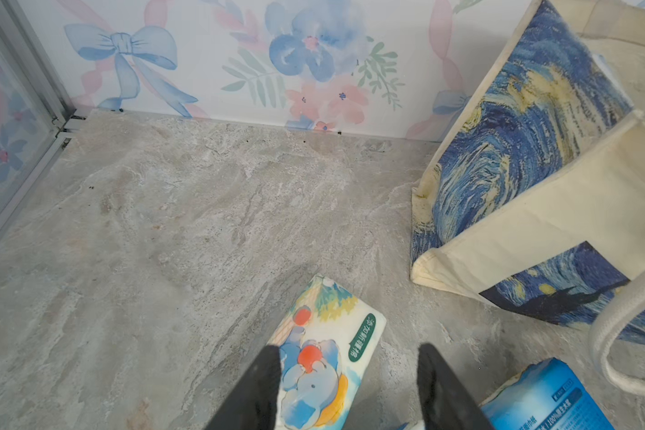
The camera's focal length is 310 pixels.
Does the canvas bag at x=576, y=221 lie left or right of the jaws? Confirmed: right.
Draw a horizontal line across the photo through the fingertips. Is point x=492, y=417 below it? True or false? True.
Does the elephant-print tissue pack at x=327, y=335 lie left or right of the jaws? Confirmed: left.
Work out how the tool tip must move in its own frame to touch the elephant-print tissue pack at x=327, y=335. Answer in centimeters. Go 2.1 cm to the left, 16.2 cm down and 13.3 cm forward.
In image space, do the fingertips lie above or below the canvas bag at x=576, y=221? The fingertips appear below the canvas bag at x=576, y=221 in the shot.
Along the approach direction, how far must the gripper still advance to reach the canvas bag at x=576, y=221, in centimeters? About 13.7 cm.
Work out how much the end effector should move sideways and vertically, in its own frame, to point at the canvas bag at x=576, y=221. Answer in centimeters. In the tool frame, pointing the fingers straight at the canvas bag at x=576, y=221 calls for a shift of 17.6 cm to the right and 4.5 cm down.
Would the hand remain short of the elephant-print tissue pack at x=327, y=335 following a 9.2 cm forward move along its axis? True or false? True.
